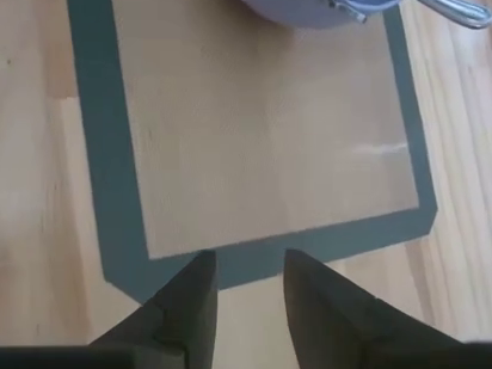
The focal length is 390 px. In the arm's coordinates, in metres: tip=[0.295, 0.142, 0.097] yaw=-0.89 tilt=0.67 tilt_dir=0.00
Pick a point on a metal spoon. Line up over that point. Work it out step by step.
Metal spoon: pixel (465, 12)
Spot straight below the gripper: (141, 261)
Error right in the image ≈ 0.155 m
Error up in the image ≈ 0.139 m
Image right, in the arm's axes = (cos(yaw), sin(yaw)) = (cos(-0.89), sin(-0.89)) = (0.629, -0.777)
Image up, in the arm's axes = (-sin(yaw), cos(yaw)) = (0.777, 0.629)
Move = error right × image right + error up × image up = 0.155 × (0.629, -0.777) + 0.139 × (0.777, 0.629) = (0.205, -0.033) m
Goal = tip + move = (0.295, 0.142) + (0.205, -0.033) = (0.500, 0.109) m
Length of the move = √(0.205² + (-0.033)²) = 0.208 m
Lined up before moving (within 0.02 m)? 0.208 ≥ 0.02, so no
